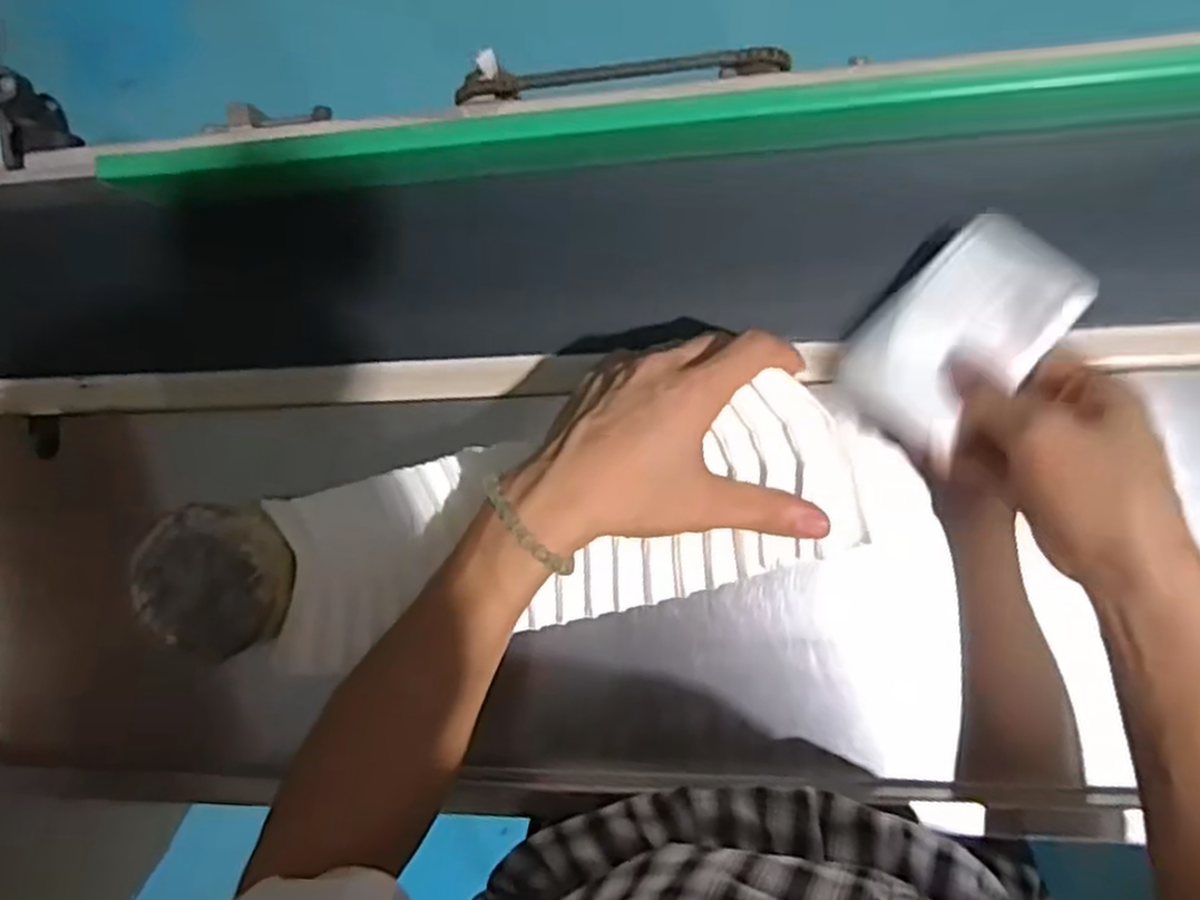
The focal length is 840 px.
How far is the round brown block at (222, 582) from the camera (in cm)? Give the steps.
Edges: (128, 580), (295, 580)
True size: about 8.6 cm
Apparent size = 295 - 128 = 167 px
Depth = focal length * true size / apparent size = 840 * 8.6 / 167 = 43.3 cm
